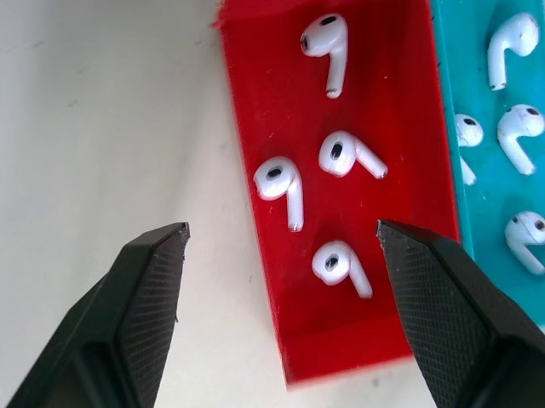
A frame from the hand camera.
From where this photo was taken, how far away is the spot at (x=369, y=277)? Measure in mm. 172 mm
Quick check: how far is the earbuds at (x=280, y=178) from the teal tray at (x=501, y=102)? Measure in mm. 124 mm
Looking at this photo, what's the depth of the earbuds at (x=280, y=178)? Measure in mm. 158 mm
